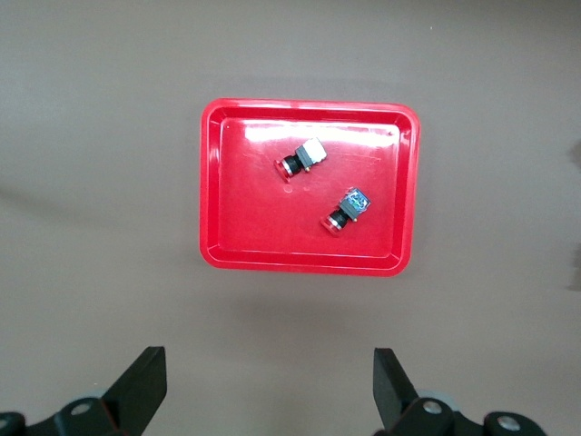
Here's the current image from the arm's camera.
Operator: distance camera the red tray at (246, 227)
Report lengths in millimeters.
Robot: About 578 millimeters from the camera.
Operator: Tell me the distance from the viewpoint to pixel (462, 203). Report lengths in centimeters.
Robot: About 56 centimeters.
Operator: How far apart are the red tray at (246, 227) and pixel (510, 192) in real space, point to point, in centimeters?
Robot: About 43 centimeters.
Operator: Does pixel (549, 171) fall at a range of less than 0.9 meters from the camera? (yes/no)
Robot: Yes.
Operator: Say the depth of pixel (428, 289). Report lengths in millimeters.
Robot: It's roughly 580 millimeters from the lens.
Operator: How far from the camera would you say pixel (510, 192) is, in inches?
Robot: It's about 22 inches away.
